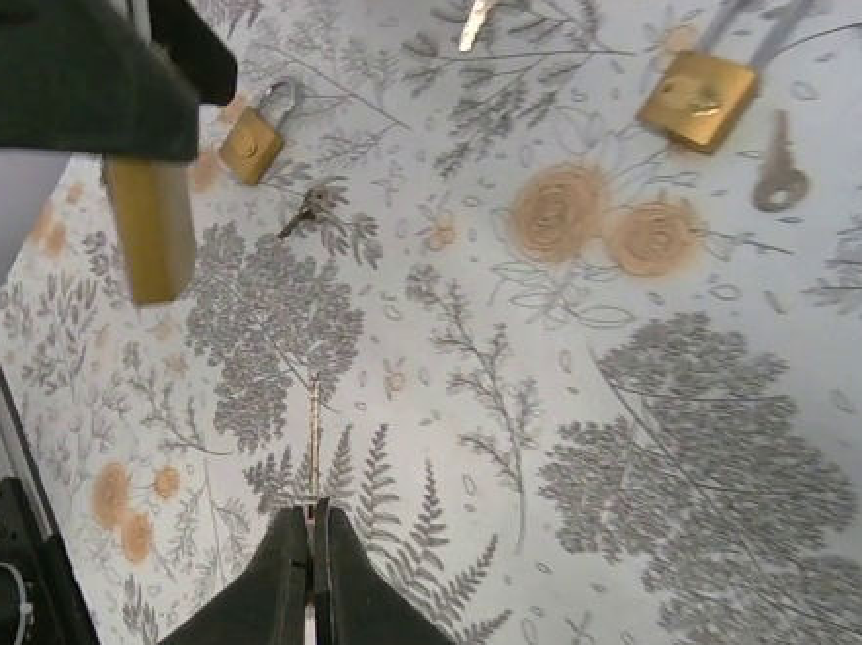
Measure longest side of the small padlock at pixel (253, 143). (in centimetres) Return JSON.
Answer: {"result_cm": 5.9}
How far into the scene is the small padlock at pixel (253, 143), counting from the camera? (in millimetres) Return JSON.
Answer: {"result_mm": 410}
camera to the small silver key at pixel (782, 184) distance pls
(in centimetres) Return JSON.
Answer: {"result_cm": 24.1}
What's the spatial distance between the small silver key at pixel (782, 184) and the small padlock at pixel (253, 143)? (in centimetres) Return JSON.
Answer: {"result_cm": 26.0}
